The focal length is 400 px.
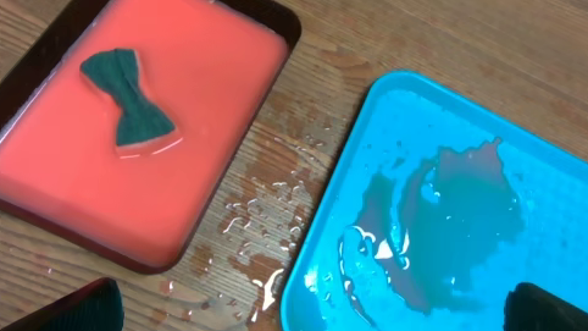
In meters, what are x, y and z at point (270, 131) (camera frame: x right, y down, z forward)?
(-0.023, -0.033, 0.385)

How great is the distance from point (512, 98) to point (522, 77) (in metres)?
0.036

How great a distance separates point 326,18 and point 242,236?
254 millimetres

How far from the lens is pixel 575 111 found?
46.7cm

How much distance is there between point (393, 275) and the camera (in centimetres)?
36.3

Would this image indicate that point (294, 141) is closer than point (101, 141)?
No

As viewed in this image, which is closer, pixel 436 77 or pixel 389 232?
pixel 389 232

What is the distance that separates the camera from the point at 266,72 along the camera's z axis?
39.4 cm

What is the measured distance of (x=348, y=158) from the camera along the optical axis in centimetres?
37.8

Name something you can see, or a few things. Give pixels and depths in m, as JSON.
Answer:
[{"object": "dark green sponge", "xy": [129, 99], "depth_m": 0.346}]

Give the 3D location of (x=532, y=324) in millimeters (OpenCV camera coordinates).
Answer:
(52, 34, 83)

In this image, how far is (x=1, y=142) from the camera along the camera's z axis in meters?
0.331

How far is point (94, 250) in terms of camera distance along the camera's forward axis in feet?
1.019

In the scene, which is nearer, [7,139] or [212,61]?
[7,139]

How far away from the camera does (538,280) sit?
388 mm

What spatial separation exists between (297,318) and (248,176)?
131 millimetres

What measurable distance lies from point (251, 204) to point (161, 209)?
76mm

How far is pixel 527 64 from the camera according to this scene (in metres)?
0.474
